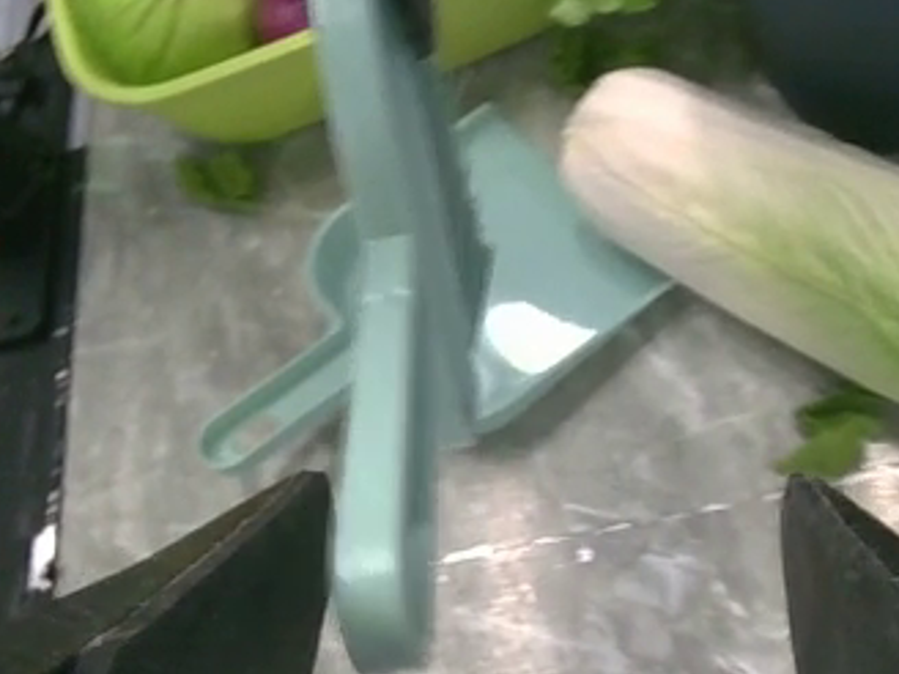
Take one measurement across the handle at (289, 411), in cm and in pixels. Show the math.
True size ≈ 3.4 cm
Edges: (267, 380), (308, 438)
Size in the image = √((308 − 267)² + (438 − 380)²) = 71 px
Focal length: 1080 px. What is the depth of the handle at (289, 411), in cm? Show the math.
Distance = focal length × true size / size in the image = 1080 × 3.4 / 71 = 51.7 cm
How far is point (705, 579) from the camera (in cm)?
42.6
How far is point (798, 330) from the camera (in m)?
0.410
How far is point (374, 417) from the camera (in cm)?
14.7
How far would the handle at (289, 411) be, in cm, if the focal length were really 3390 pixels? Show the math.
Distance = focal length × true size / size in the image = 3390 × 3.4 / 71 = 162.3 cm
